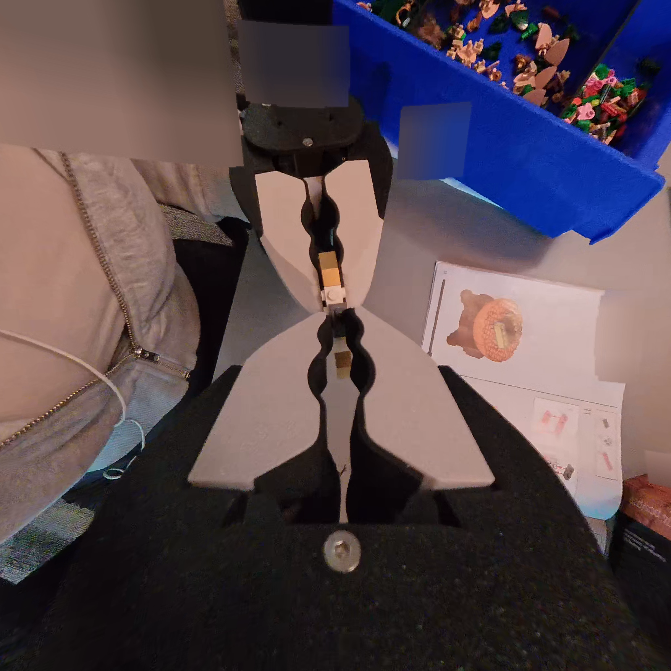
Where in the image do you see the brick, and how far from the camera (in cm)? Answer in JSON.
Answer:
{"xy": [330, 270], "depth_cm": 14.3}

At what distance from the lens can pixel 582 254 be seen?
0.267 metres

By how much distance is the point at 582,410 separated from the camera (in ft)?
0.845

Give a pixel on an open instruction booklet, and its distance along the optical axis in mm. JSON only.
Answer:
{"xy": [553, 329], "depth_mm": 265}

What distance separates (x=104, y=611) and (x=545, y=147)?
0.876 ft

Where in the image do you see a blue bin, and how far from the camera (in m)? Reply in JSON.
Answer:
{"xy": [533, 162], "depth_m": 0.204}

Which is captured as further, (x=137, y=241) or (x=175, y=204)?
(x=175, y=204)

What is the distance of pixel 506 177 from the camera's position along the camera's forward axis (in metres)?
0.232

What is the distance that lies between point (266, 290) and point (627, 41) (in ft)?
1.281

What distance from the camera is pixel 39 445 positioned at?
0.616 feet

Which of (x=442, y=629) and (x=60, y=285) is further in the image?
(x=60, y=285)

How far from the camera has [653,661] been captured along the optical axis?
0.195 meters

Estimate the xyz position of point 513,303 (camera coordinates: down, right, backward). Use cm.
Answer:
(-2.9, 16.0, -26.9)

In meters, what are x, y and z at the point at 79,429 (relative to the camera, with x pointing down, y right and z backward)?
(0.062, -0.169, -0.210)

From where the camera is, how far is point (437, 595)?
0.144 feet

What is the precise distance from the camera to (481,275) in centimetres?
27.3

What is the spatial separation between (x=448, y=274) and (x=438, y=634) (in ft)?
0.884

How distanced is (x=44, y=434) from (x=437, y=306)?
292mm

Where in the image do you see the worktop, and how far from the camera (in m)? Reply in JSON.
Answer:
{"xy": [474, 226], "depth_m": 0.277}

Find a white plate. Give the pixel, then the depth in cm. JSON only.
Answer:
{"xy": [333, 294], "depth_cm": 14.4}

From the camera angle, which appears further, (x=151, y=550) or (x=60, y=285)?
(x=60, y=285)

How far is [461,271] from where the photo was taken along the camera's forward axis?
0.275m
